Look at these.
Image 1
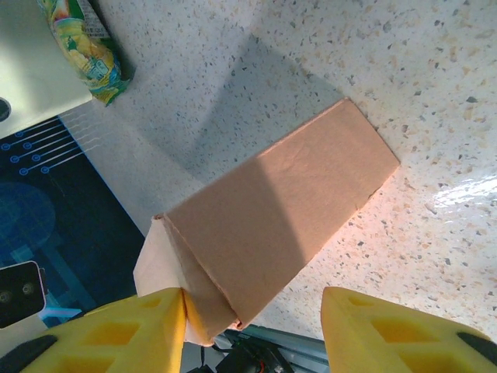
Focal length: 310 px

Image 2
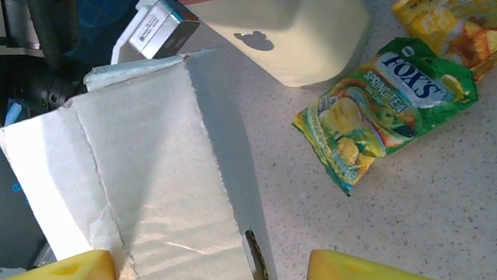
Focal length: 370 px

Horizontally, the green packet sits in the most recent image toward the right.
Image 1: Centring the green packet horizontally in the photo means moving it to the right.
